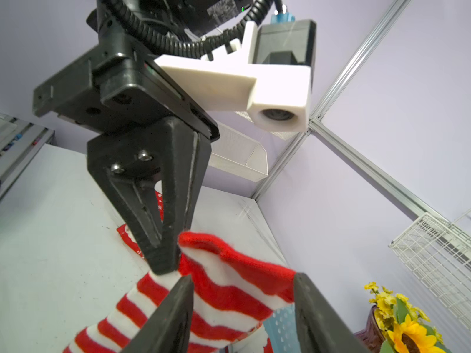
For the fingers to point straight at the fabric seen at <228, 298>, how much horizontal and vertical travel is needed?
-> left 1 cm / down 1 cm
